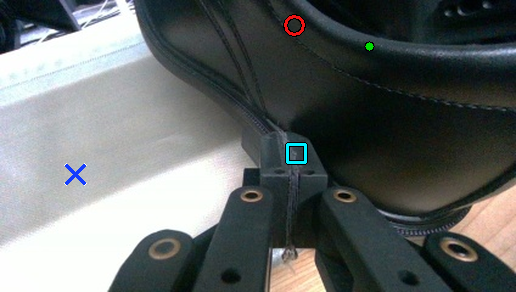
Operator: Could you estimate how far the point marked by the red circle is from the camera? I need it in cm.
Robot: Approximately 7.2 cm.
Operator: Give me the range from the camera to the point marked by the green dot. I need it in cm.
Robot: 6.2 cm or so.
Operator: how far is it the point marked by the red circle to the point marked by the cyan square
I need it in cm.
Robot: Estimated: 3.9 cm.
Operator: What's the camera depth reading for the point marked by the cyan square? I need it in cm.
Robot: Somewhere near 8.8 cm.
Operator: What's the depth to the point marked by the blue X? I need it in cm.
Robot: 17.7 cm, roughly.
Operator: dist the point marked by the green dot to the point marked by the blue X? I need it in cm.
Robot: They're about 19.3 cm apart.
